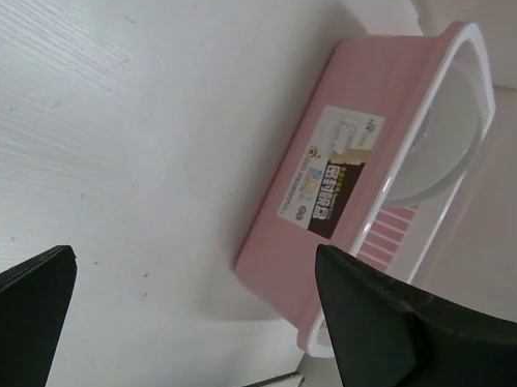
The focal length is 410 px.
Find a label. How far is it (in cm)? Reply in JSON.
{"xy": [344, 137], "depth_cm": 47.1}
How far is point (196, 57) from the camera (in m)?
0.373
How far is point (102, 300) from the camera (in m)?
0.407
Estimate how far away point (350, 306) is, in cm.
11.5
